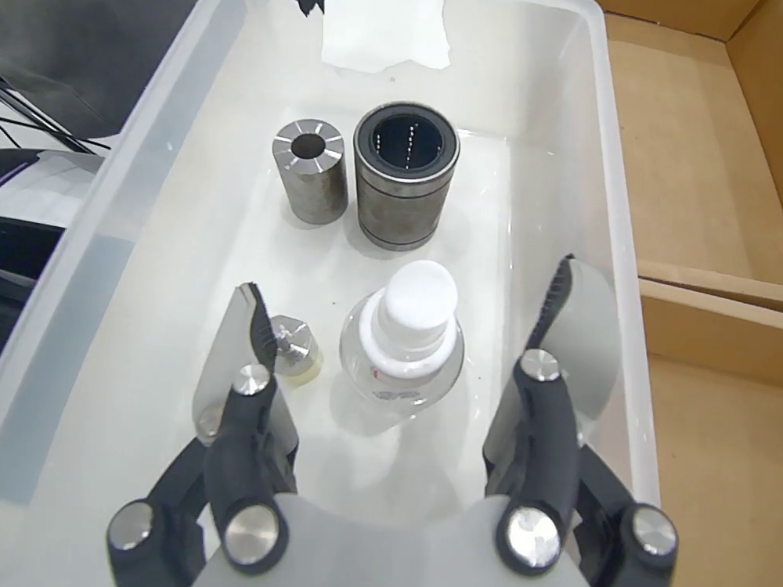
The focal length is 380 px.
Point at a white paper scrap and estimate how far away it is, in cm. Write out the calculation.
Location: (378, 25)
Endpoints: (323, 23), (445, 30)
Apparent span = √((445 − 323)² + (30 − 23)²) = 122 px
Physical span ≈ 7.2 cm
Depth = focal length × physical span / apparent span = 380 × 7.2 / 122 = 22.4 cm
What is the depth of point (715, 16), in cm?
32.4
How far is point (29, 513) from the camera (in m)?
0.112
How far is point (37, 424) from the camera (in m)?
0.112
